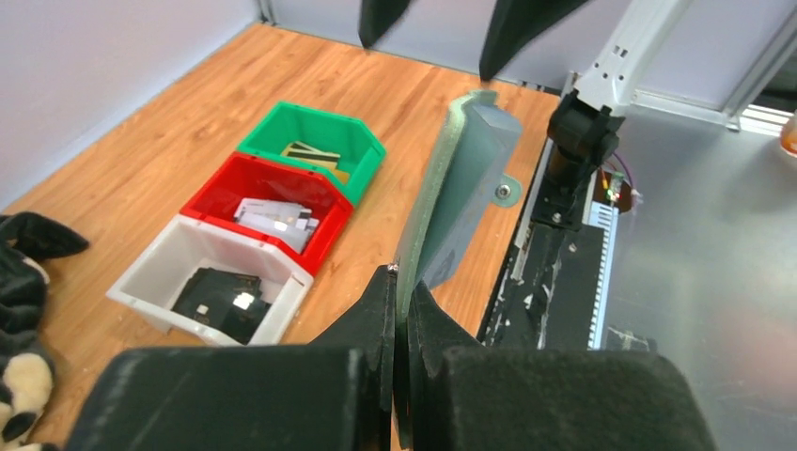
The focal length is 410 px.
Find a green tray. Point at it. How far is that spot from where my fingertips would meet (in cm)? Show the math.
Where the fingertips would meet: pixel (403, 280), depth ≈ 14.9 cm
Green tray: pixel (335, 133), depth ≈ 62.9 cm
Forward = object depth - fingertip depth = 62.9 - 14.9 = 48.0 cm
Right of the fingertips ≈ -10.7 cm
Down from the fingertips ≈ -16.7 cm
Total distance = sqrt(forward^2 + right^2 + down^2) = sqrt(48.0^2 + (-10.7)^2 + (-16.7)^2) = 51.9 cm
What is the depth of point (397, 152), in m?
0.675
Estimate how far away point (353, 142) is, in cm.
62.8
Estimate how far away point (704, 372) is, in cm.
45.9
